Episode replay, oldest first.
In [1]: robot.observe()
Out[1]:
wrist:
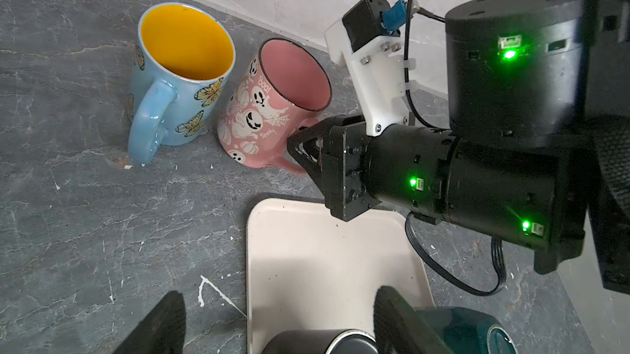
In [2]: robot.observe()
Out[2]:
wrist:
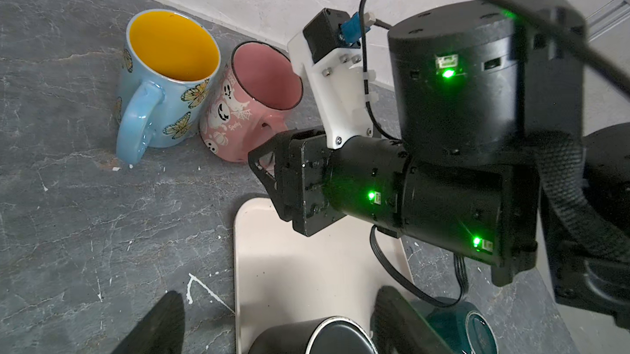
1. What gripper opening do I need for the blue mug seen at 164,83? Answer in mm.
82
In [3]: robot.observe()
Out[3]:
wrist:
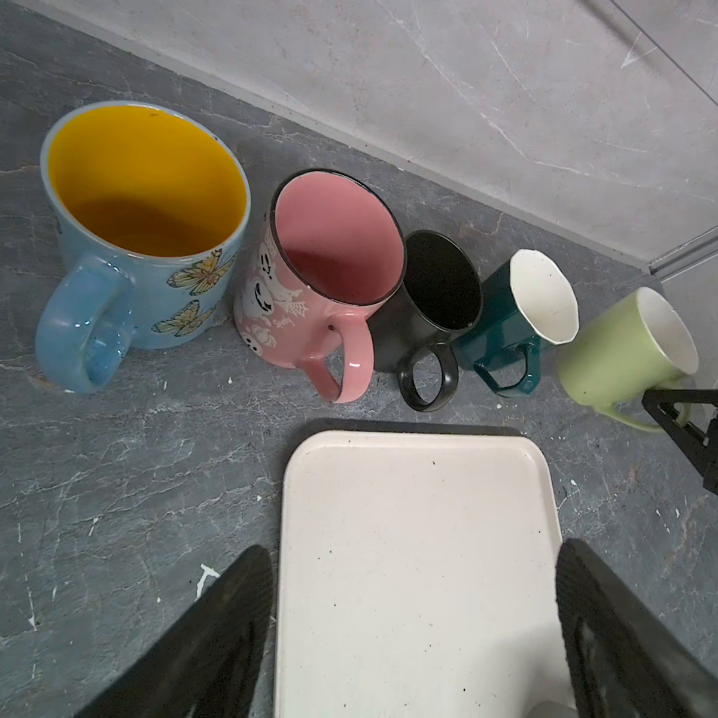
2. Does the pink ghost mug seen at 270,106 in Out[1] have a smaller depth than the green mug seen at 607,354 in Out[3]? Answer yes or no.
Yes
